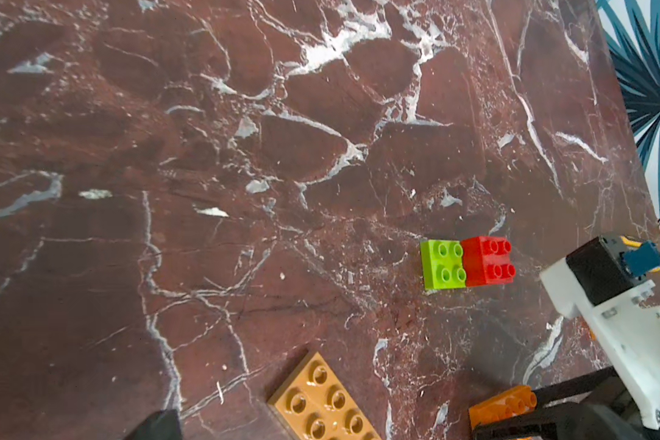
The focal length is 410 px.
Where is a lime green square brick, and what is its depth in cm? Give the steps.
Position in the image: (442, 253)
Opposite edges: (441, 240), (446, 288)
Apparent size = √((446 - 441)² + (288 - 240)²) = 48 px
Real size ≈ 3.1 cm
Distance = focal length × real size / apparent size = 410 × 3.1 / 48 = 26.5 cm
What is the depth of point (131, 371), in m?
0.17
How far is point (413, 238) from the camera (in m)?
0.29
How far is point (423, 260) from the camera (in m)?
0.29
